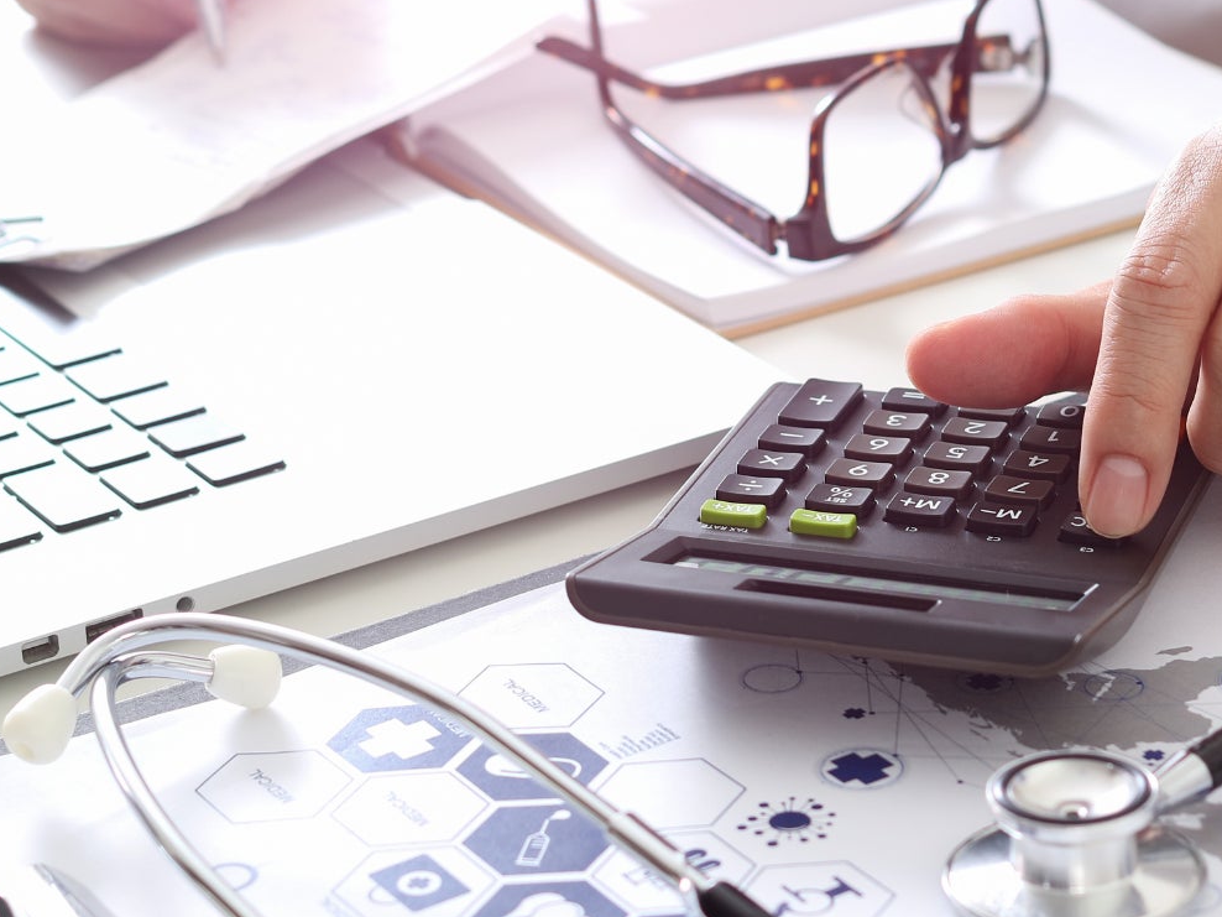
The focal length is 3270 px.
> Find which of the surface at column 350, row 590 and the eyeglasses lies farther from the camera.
the eyeglasses
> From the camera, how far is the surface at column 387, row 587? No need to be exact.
699 mm
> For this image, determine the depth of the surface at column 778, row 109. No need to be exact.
902 mm
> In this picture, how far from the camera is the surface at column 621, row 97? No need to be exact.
908 mm
